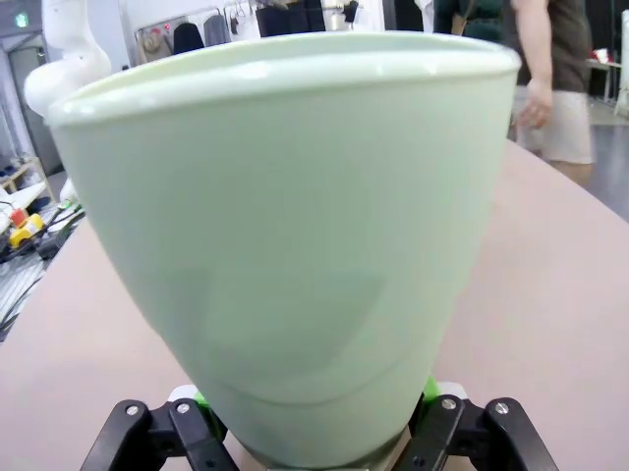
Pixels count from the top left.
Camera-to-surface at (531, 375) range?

0.160m

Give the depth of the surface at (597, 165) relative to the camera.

2.168m

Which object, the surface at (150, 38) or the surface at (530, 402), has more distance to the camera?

The surface at (150, 38)

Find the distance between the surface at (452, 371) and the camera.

0.173m

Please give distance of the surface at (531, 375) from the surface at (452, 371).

0.045m

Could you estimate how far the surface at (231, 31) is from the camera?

3.228m

